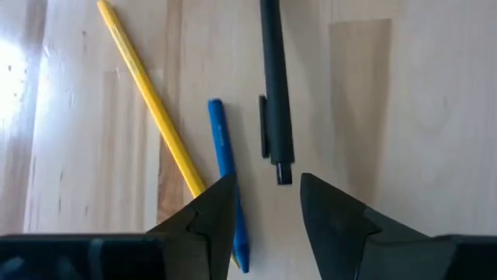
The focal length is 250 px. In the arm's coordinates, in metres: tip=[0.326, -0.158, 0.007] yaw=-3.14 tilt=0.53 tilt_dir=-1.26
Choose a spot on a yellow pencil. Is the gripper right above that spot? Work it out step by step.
Yellow pencil: pixel (152, 100)
Spot straight below the gripper: (276, 185)
Offset right in the image ≈ -0.069 m
Offset up in the image ≈ 0.047 m
Image right, in the arm's axes = (cos(yaw), sin(yaw)) = (cos(-3.14), sin(-3.14)) = (-1.000, -0.002)
Image up, in the arm's axes = (-sin(yaw), cos(yaw)) = (0.002, -1.000)
Move = offset right * image right + offset up * image up = -0.069 * (-1.000, -0.002) + 0.047 * (0.002, -1.000) = (0.069, -0.047) m
New position = tip + move = (0.326, -0.158) + (0.069, -0.047) = (0.395, -0.205) m
Length of the move = sqrt(0.069^2 + (-0.047)^2) = 0.083 m
Lined up (within 0.02 m)? 0.083 >= 0.02, so no
